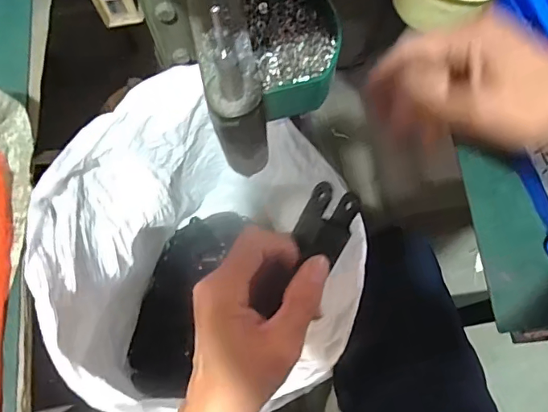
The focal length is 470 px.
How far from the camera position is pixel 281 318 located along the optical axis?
272 mm

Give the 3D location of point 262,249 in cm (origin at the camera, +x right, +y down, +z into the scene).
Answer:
(-0.6, 2.6, 27.5)

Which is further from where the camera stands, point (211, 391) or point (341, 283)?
point (341, 283)

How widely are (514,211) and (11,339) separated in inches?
19.74

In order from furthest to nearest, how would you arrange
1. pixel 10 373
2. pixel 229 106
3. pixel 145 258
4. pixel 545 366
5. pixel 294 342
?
pixel 545 366
pixel 145 258
pixel 10 373
pixel 229 106
pixel 294 342

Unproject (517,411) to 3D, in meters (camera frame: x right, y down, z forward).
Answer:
(0.608, 0.512, 1.124)

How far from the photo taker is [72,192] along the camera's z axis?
1.543ft

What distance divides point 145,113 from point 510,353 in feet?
3.59

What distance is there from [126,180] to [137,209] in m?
0.04

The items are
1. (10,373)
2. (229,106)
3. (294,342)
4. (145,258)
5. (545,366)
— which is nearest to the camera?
(294,342)

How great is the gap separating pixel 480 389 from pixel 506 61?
46.9cm

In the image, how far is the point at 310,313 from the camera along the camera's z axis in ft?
0.90

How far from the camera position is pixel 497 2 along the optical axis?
419 mm

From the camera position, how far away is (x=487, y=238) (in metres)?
0.46

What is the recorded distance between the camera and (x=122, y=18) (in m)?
0.54

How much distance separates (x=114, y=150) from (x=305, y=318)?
31.7cm

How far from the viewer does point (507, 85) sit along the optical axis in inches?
9.57

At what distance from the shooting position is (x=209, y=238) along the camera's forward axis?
881 mm

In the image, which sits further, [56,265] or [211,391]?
[56,265]

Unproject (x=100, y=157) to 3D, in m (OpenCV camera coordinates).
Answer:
(-0.185, -0.051, 0.508)

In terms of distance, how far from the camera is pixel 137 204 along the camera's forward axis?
569 mm

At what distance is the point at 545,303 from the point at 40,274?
475mm

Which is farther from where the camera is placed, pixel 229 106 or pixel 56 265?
pixel 56 265
